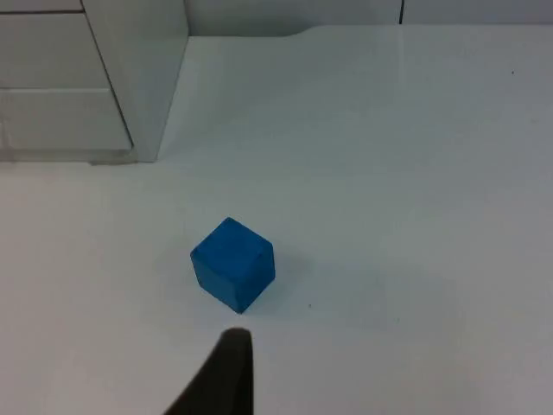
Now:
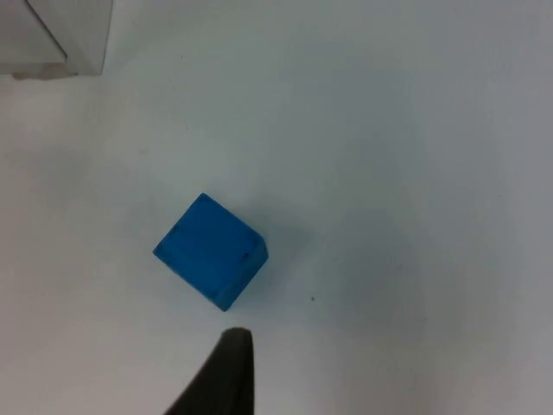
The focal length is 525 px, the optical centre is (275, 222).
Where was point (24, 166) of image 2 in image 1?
[91, 219]
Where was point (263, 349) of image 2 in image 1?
[269, 342]
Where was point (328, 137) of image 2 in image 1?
[322, 200]
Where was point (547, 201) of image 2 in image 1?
[488, 240]
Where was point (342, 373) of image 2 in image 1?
[334, 360]
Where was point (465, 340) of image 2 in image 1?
[431, 335]
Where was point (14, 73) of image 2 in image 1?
[91, 160]
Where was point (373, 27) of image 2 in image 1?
[354, 134]
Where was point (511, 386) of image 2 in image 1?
[471, 368]
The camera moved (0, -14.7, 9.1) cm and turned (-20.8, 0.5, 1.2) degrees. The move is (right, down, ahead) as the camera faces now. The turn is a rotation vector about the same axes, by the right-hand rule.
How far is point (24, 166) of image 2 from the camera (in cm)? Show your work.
Same point in image 1: (91, 219)
Lens distortion: small
Corrected for the turn = (91, 219) rotated by (20.8, -0.5, -1.2) degrees = (70, 23)
Shift in y = 23 - 166 = -143 px
Pixels from centre = 23 - 222 = -199 px
Depth = (focal length * move down - pixels from centre * move ahead) / shift = (525 * (-14.7) - (-199) * 9.1) / (-143) = (-7717.5 - (-1810.9)) / (-143) = -5906.6 / (-143) = 41.3 cm
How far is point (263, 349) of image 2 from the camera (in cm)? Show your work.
Same point in image 1: (269, 342)
Lens distortion: small
Corrected for the turn = (269, 342) rotated by (20.8, -0.5, -1.2) degrees = (265, 149)
Shift in y = 149 - 349 = -200 px
Pixels from centre = 149 - 222 = -73 px
Depth = (focal length * move down - pixels from centre * move ahead) / shift = (525 * (-14.7) - (-73) * 9.1) / (-200) = (-7717.5 - (-664.3)) / (-200) = -7053.2 / (-200) = 35.3 cm
